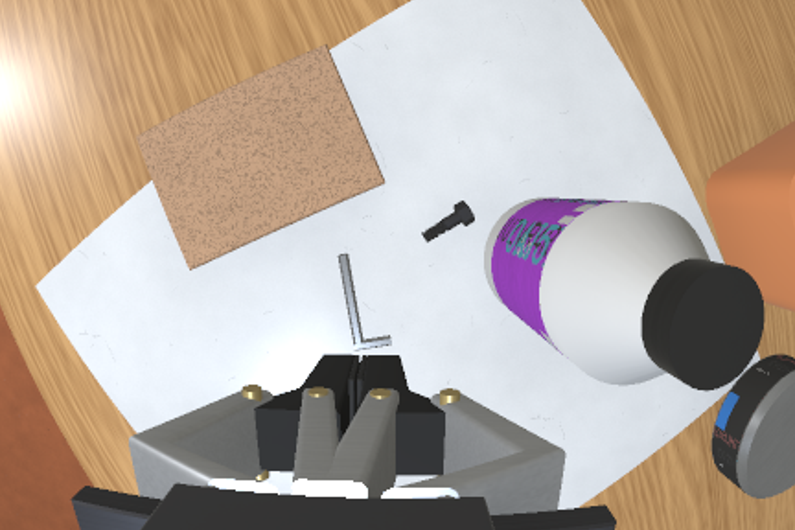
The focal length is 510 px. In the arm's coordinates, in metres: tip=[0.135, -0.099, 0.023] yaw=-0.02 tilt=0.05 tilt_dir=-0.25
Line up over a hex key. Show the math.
Hex key: pixel (354, 310)
Where the gripper would land: (364, 314)
Offset right in the picture ≈ -0.005 m
Offset up in the picture ≈ 0.003 m
Picture right, in the arm's axes = (cos(yaw), sin(yaw)) = (cos(-0.02), sin(-0.02)) = (1.000, -0.020)
Picture up, in the arm's axes = (-sin(yaw), cos(yaw)) = (0.020, 1.000)
Move = offset right × picture right + offset up × picture up = -0.005 × (1.000, -0.020) + 0.003 × (0.020, 1.000) = (-0.005, 0.003) m
Goal = tip + move = (0.135, -0.099) + (-0.005, 0.003) = (0.130, -0.096) m
Length of the move = √((-0.005)² + 0.003²) = 0.006 m
Lined up already (within 0.02 m)? 0.006 < 0.02, so yes
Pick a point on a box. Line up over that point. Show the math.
Box: pixel (260, 157)
Where the gripper would land: (364, 314)
Offset right in the picture ≈ -0.042 m
Offset up in the picture ≈ 0.068 m
Picture right, in the arm's axes = (cos(yaw), sin(yaw)) = (cos(-0.02), sin(-0.02)) = (1.000, -0.020)
Picture up, in the arm's axes = (-sin(yaw), cos(yaw)) = (0.020, 1.000)
Move = offset right × picture right + offset up × picture up = -0.042 × (1.000, -0.020) + 0.068 × (0.020, 1.000) = (-0.041, 0.069) m
Goal = tip + move = (0.135, -0.099) + (-0.041, 0.069) = (0.094, -0.030) m
Length of the move = √((-0.041)² + 0.069²) = 0.080 m
Lined up already (within 0.02 m)? 0.080 ≥ 0.02, so no
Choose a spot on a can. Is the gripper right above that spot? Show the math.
Can: pixel (773, 426)
Where the gripper would land: (364, 314)
Offset right in the picture ≈ 0.218 m
Offset up in the picture ≈ -0.063 m
Picture right, in the arm's axes = (cos(yaw), sin(yaw)) = (cos(-0.02), sin(-0.02)) = (1.000, -0.020)
Picture up, in the arm's axes = (-sin(yaw), cos(yaw)) = (0.020, 1.000)
Move = offset right × picture right + offset up × picture up = 0.218 × (1.000, -0.020) + (-0.063) × (0.020, 1.000) = (0.217, -0.067) m
Goal = tip + move = (0.135, -0.099) + (0.217, -0.067) = (0.352, -0.166) m
Length of the move = √(0.217² + (-0.067)²) = 0.227 m
Lined up (within 0.02 m)? 0.227 ≥ 0.02, so no
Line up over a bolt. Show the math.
Bolt: pixel (451, 221)
Where the gripper would land: (364, 314)
Offset right in the picture ≈ 0.037 m
Offset up in the picture ≈ 0.042 m
Picture right, in the arm's axes = (cos(yaw), sin(yaw)) = (cos(-0.02), sin(-0.02)) = (1.000, -0.020)
Picture up, in the arm's axes = (-sin(yaw), cos(yaw)) = (0.020, 1.000)
Move = offset right × picture right + offset up × picture up = 0.037 × (1.000, -0.020) + 0.042 × (0.020, 1.000) = (0.038, 0.041) m
Goal = tip + move = (0.135, -0.099) + (0.038, 0.041) = (0.173, -0.058) m
Length of the move = √(0.038² + 0.041²) = 0.056 m
Lined up already (within 0.02 m)? 0.056 ≥ 0.02, so no
